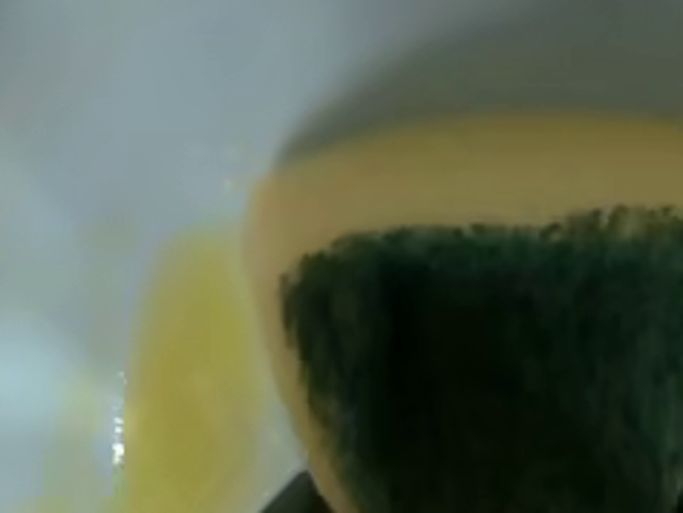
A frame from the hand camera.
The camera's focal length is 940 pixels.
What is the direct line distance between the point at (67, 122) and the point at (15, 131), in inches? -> I'd say 0.2 inches.
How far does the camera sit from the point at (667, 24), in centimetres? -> The depth is 9.1 centimetres.
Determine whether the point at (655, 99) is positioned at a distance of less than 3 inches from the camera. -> no
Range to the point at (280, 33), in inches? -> It's about 3.5 inches away.
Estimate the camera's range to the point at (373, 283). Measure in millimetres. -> 69 millimetres.
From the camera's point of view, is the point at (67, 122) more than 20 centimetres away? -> no
